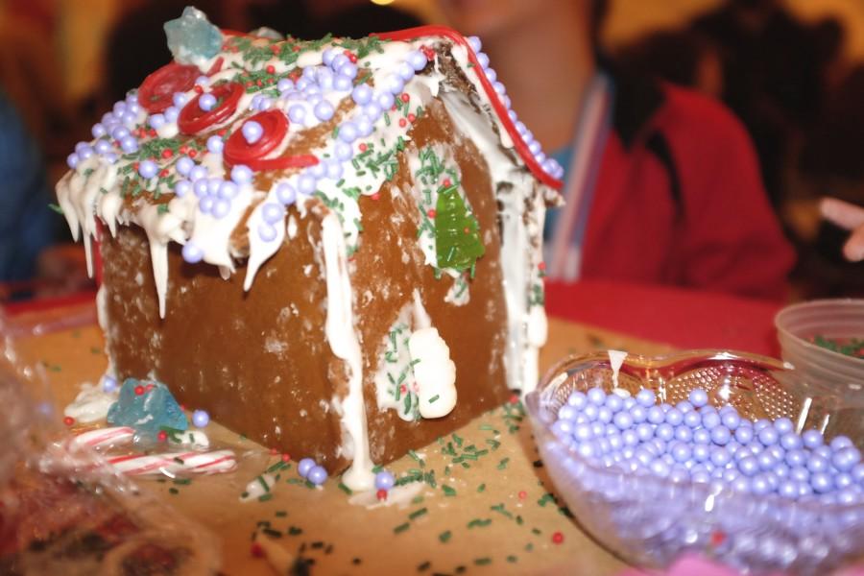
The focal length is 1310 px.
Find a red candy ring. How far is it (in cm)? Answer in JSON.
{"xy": [264, 145], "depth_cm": 40.6}
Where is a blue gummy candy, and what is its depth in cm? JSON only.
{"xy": [147, 408], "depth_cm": 45.6}
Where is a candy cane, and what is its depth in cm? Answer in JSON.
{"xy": [176, 463], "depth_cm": 43.3}
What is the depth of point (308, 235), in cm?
40.7
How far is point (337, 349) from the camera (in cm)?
40.9
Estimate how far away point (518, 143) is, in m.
0.453
